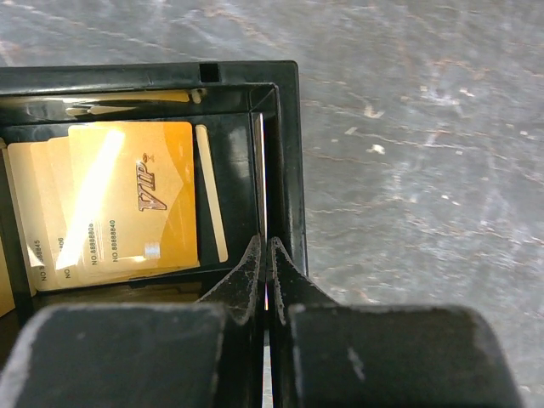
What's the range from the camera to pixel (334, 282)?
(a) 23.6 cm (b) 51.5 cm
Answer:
a
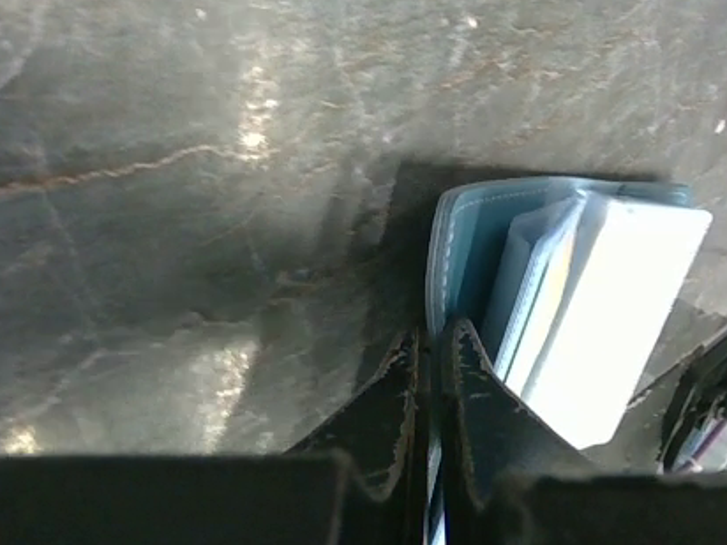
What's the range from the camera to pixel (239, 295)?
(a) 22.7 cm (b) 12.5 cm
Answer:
b
